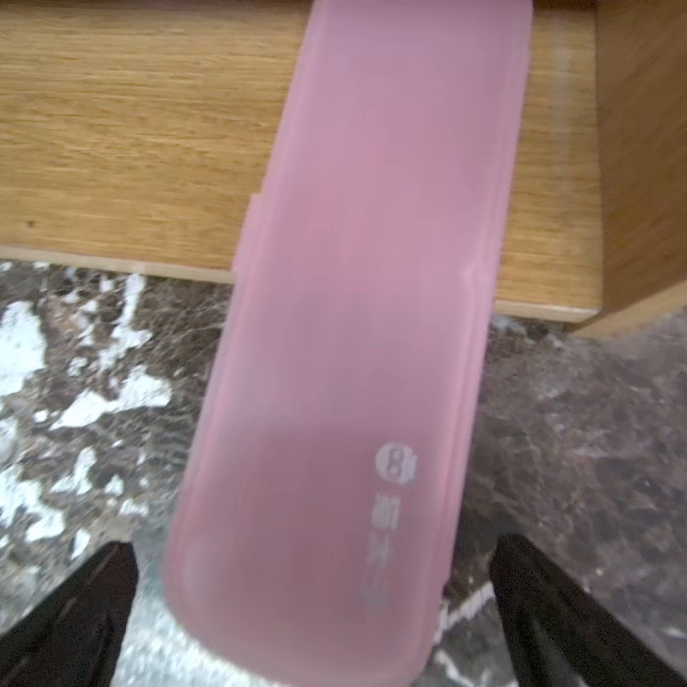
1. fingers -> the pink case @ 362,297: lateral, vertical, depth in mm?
To bring the fingertips to the pink case @ 362,297, the gripper must move 15 millimeters to the right, 49 millimeters up and 43 millimeters forward.
